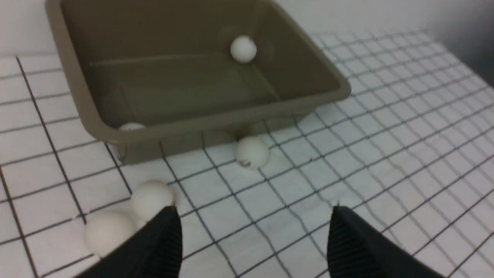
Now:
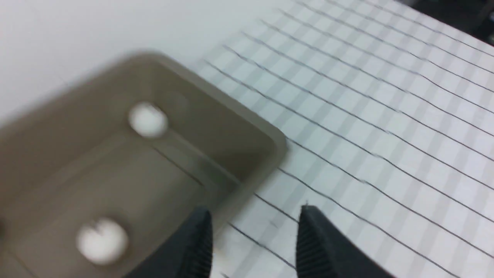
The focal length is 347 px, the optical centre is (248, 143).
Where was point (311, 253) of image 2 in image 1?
on the gripper
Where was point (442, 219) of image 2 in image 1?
[456, 166]
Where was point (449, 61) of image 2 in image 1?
out of view
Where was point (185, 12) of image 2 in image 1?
out of view
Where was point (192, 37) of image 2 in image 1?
out of view
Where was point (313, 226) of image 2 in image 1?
on the gripper
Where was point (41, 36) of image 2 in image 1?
out of view
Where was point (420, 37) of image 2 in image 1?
out of view
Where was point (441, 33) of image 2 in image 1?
out of view
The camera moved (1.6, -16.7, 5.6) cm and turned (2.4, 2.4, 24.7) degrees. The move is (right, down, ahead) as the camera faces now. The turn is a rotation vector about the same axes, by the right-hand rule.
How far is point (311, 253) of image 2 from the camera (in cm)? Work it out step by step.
Same point in image 1: it moves with the camera, so can't triangulate
Depth: about 9.7 cm
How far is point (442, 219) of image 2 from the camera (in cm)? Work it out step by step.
Same point in image 1: (456, 166)
Lens distortion: small
Corrected for the turn = (456, 166) rotated by (-2.4, -2.4, -24.7) degrees = (431, 96)
Disparity in y = 96 - 219 = -123 px
Pixels from centre = 96 - 143 = -47 px
Depth = (focal length * move down - pixels from centre * move ahead) / disparity = (347 * (-16.7) - (-47) * 5.6) / (-123) = (-5794.9 - (-263.2)) / (-123) = -5531.7 / (-123) = 45.0 cm
